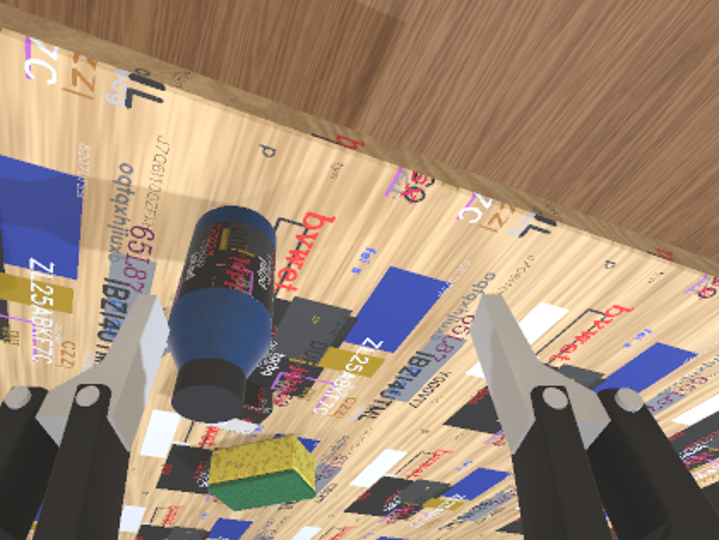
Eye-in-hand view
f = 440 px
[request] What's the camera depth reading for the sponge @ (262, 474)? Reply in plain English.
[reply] Depth: 410 millimetres.
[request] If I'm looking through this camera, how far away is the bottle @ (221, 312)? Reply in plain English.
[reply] About 189 millimetres.
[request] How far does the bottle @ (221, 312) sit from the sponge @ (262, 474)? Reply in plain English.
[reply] It's about 280 millimetres.
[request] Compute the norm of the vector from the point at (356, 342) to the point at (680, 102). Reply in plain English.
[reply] About 1219 millimetres, straight-line.
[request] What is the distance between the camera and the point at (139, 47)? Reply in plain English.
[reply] The camera is 898 millimetres from the point at (139, 47).
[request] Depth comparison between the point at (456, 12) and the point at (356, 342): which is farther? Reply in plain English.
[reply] I'd go with the point at (456, 12).
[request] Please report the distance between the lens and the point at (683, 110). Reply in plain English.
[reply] I'd estimate 1180 millimetres.
